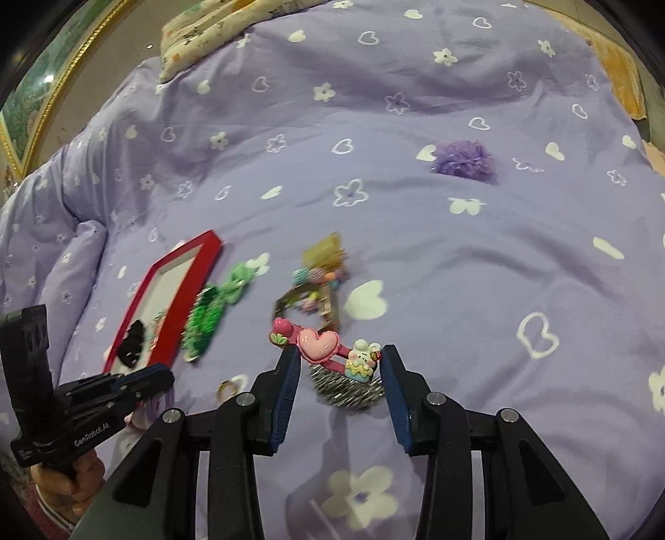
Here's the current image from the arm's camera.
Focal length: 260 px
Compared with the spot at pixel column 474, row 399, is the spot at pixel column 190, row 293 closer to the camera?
no
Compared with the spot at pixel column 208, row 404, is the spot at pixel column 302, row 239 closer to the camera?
no
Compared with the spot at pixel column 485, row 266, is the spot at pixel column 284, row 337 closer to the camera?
yes
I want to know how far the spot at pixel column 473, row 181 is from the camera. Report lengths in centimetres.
approx. 23.5cm
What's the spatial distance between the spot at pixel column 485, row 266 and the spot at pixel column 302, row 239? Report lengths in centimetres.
approx. 19.2cm
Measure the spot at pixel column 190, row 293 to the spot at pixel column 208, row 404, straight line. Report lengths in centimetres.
approx. 14.9cm
